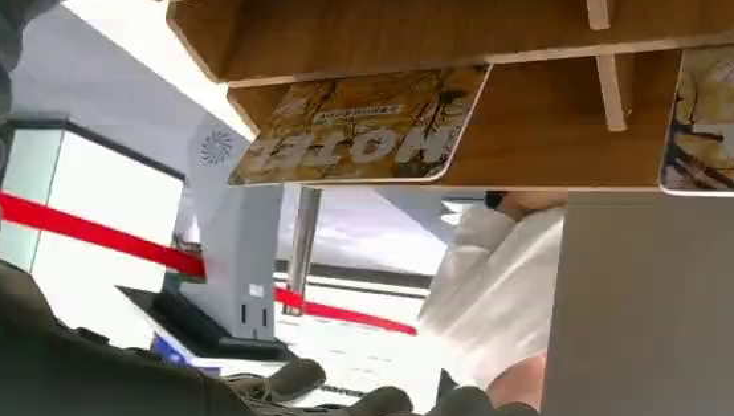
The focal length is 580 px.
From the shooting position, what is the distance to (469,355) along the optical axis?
2.802 ft

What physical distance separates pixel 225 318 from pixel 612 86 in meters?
1.346

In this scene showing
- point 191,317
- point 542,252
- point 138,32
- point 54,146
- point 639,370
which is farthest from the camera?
point 54,146

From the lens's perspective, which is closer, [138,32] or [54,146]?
[138,32]

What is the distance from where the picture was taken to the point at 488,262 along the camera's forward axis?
866 millimetres

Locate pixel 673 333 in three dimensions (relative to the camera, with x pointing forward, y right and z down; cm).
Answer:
(26.8, 14.9, 6.1)

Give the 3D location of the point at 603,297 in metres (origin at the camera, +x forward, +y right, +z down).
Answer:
(0.283, 0.120, 0.045)

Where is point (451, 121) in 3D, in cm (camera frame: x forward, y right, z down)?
(12.6, 1.8, -1.9)

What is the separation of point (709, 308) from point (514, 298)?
1.843 ft

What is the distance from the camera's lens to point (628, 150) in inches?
5.35

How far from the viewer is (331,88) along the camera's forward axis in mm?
157

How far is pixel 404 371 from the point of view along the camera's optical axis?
6.289 m

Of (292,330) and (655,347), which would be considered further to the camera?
(292,330)

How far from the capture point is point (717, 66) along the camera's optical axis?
4.05 inches

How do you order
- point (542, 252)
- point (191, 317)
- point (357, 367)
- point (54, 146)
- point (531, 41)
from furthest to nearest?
1. point (357, 367)
2. point (54, 146)
3. point (191, 317)
4. point (542, 252)
5. point (531, 41)

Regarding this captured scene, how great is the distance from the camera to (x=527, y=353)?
82.2 centimetres

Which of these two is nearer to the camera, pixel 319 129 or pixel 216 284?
pixel 319 129

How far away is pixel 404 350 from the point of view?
249.99 inches

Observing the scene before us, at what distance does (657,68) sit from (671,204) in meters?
0.184

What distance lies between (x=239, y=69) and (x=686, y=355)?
0.777 feet

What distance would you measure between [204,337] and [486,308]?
72.1 cm

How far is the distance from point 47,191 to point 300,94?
304.2cm

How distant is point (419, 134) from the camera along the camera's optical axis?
130 mm
